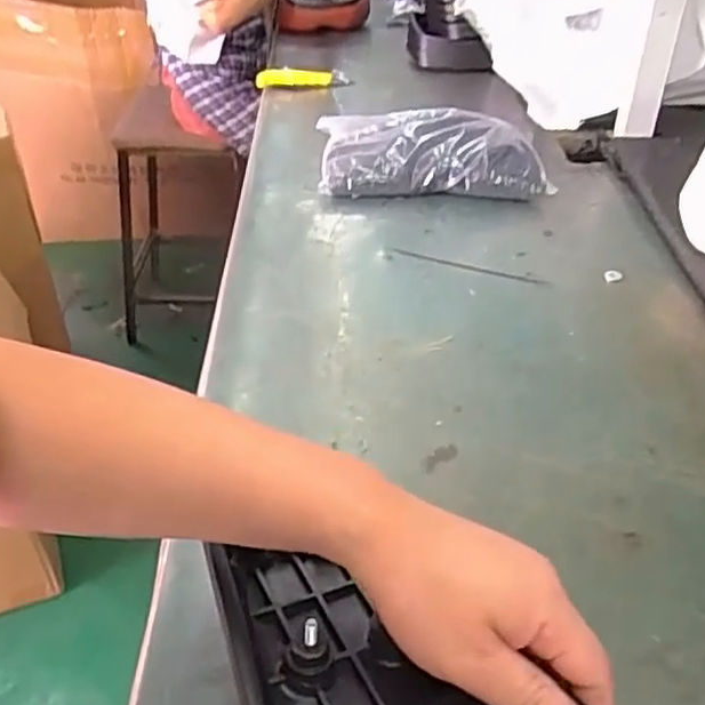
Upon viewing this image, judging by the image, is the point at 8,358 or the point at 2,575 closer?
the point at 8,358

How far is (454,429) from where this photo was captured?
59.9cm

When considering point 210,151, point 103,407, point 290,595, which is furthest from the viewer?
point 210,151

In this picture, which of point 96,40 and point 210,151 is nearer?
point 210,151

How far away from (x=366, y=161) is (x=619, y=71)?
443mm

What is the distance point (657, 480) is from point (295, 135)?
33.74 inches

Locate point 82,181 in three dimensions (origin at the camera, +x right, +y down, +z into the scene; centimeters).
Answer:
(-80.8, -51.3, 227.6)

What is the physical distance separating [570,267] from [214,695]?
0.56m

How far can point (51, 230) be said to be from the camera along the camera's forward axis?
96.36 inches

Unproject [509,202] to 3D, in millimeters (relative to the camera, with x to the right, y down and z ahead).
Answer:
(188, -180, 912)

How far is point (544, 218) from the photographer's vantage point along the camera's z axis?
2.866 ft

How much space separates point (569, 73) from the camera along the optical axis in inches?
43.15

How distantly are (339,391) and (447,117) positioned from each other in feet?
1.58

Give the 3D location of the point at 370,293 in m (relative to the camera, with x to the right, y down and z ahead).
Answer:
(0.019, -0.060, 0.766)

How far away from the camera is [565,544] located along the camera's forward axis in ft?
1.68

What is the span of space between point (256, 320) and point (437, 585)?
0.44 m

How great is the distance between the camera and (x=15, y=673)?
4.062 feet

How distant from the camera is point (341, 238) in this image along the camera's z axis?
33.67 inches

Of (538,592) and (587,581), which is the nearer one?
(538,592)

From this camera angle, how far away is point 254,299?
742 millimetres

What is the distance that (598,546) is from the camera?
0.51 meters

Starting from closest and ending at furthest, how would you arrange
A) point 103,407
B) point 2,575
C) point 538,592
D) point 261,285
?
point 538,592 → point 103,407 → point 261,285 → point 2,575
